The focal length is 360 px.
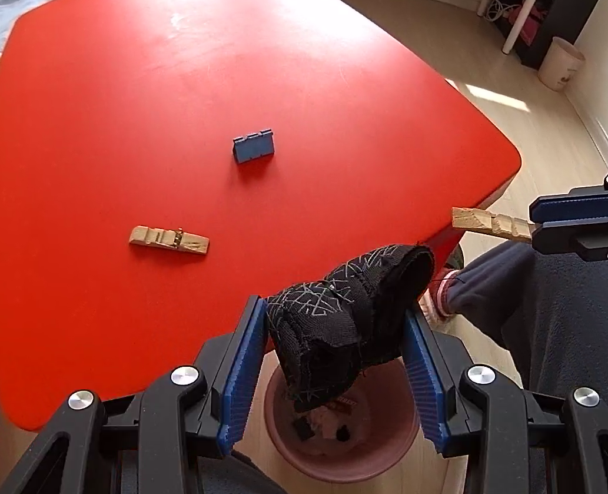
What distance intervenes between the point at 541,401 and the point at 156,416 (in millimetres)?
89

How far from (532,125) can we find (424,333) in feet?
4.690

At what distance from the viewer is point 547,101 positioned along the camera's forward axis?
1.263m

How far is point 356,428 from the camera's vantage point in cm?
58.2

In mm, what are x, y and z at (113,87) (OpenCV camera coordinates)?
(-206, -163, 320)

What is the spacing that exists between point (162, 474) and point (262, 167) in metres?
0.250

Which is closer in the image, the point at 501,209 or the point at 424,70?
the point at 424,70

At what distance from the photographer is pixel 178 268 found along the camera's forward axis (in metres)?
0.232

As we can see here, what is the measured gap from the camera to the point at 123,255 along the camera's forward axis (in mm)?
232

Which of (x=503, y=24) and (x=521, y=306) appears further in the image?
(x=503, y=24)

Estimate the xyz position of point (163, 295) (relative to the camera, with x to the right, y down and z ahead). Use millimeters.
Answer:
(-91, 33, 221)

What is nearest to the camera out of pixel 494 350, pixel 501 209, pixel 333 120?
pixel 333 120

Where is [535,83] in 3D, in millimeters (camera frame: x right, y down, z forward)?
(1093, -764, 1331)

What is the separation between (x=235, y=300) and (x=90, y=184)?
0.524 feet

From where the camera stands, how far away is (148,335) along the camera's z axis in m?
0.207

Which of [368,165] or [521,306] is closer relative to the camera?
[368,165]

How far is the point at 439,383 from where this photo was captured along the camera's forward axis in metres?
0.077

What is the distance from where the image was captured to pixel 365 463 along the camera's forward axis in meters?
0.455

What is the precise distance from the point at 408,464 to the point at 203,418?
669 millimetres

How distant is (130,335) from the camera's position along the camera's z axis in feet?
0.675

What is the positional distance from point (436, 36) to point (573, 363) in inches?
64.10

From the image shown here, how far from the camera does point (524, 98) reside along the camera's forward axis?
1232 mm

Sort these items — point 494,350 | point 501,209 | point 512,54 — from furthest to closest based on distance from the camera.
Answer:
1. point 512,54
2. point 501,209
3. point 494,350
